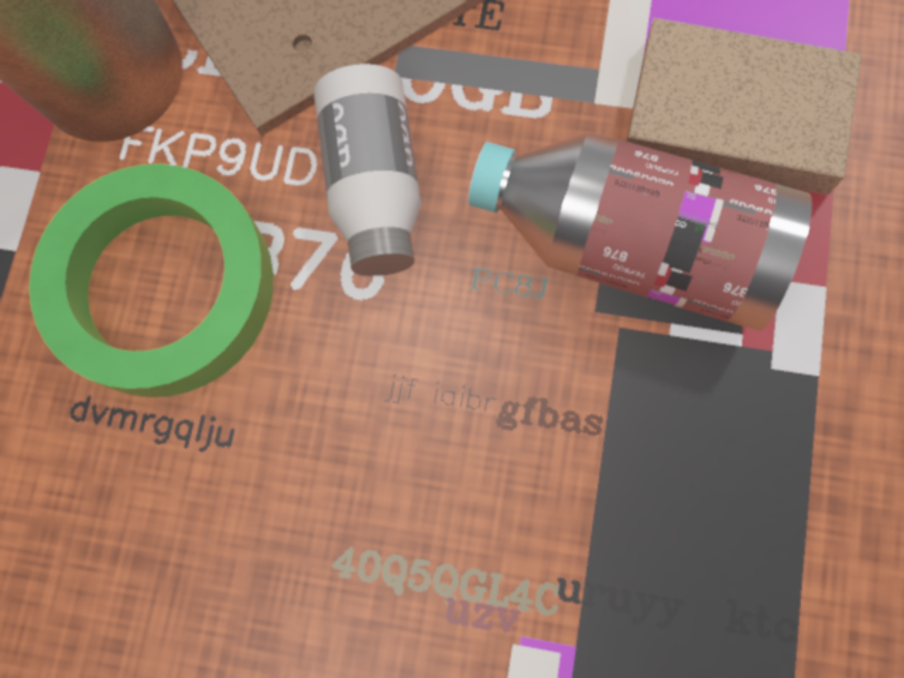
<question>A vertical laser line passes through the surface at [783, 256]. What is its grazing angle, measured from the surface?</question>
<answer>72°</answer>
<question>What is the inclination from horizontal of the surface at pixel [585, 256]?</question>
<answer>65°</answer>
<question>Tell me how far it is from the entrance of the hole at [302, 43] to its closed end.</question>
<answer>0.2 inches</answer>
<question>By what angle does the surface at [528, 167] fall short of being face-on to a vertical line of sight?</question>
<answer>35°</answer>
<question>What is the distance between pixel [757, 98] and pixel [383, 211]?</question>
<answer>7.4 inches</answer>
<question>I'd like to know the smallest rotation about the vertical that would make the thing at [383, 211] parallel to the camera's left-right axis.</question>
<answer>81°</answer>
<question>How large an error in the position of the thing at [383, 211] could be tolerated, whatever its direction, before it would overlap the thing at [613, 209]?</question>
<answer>0.9 inches</answer>
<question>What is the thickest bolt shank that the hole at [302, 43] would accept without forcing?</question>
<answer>0.4 inches</answer>
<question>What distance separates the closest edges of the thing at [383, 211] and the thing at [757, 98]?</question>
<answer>4.0 inches</answer>
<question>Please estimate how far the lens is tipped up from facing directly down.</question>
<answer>14°</answer>
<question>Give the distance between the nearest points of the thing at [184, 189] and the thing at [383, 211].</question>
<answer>1.4 inches</answer>
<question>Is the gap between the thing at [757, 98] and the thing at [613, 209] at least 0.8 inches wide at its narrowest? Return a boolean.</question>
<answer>false</answer>
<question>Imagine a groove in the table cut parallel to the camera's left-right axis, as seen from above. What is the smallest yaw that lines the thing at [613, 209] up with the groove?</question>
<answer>19°</answer>
